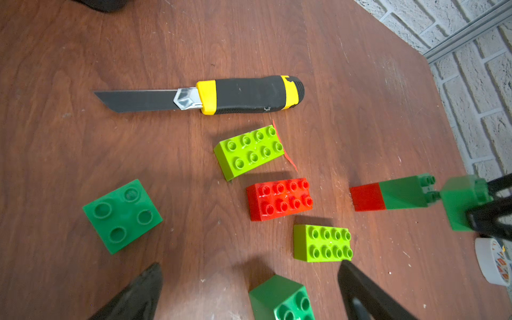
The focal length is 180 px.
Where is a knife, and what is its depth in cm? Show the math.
Position in the image: (271, 94)
Endpoints: (106, 105), (304, 91)
Span in pixels = √((304 - 106)² + (105 - 91)²) = 198 px
Physical span ≈ 20.2 cm
Depth = focal length · physical span / span in pixels = 180 · 20.2 / 198 = 18.4 cm
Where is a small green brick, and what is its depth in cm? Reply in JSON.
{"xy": [242, 152], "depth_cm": 16.1}
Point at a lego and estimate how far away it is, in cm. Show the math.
Position in the image: (123, 215)
Endpoints: (109, 193), (137, 238)
Span in pixels = √((137 - 109)² + (238 - 193)²) = 53 px
Physical span ≈ 3.1 cm
Depth = focal length · physical span / span in pixels = 180 · 3.1 / 53 = 10.5 cm
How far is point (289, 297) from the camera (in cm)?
12.8
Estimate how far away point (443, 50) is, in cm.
59.2
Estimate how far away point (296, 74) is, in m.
0.255
